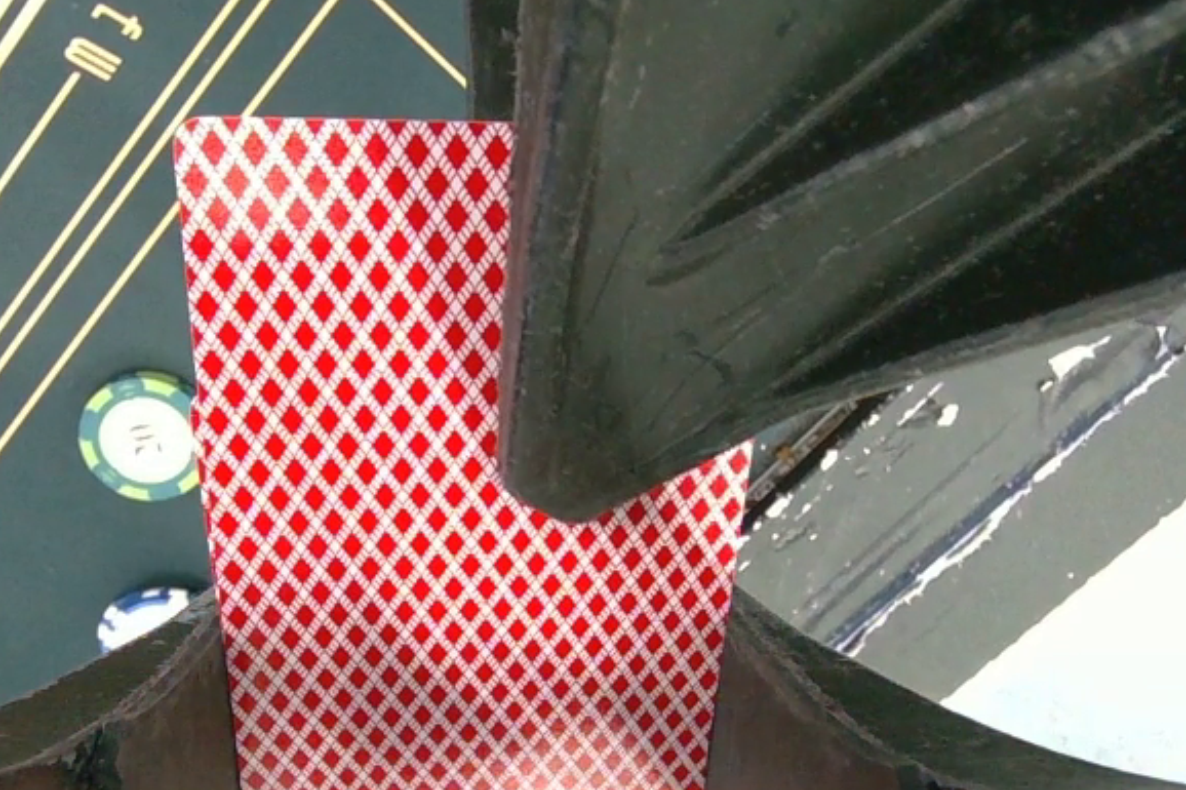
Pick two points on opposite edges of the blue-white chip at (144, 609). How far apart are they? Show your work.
True size ≈ 3.4 cm
Opposite edges: (98, 633), (186, 589)
Size in pixels = √((186 − 98)² + (633 − 589)²) = 98 px
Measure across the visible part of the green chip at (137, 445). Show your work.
True size ≈ 4.0 cm
Opposite edges: (131, 373), (142, 500)
Size in pixels = √((142 − 131)² + (500 − 373)²) = 127 px
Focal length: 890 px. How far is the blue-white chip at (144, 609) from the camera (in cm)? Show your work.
Distance from the camera = focal length × true size ÷ size in pixels = 890 × 3.4 ÷ 98 = 30.9 cm
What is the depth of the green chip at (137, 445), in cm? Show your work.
Distance from the camera = focal length × true size ÷ size in pixels = 890 × 4.0 ÷ 127 = 28.0 cm
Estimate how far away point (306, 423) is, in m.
0.10
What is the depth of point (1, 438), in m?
0.27
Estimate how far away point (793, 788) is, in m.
0.09
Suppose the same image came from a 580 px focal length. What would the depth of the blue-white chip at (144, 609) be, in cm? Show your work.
Distance from the camera = focal length × true size ÷ size in pixels = 580 × 3.4 ÷ 98 = 20.1 cm
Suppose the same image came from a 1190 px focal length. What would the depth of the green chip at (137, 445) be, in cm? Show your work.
Distance from the camera = focal length × true size ÷ size in pixels = 1190 × 4.0 ÷ 127 = 37.5 cm
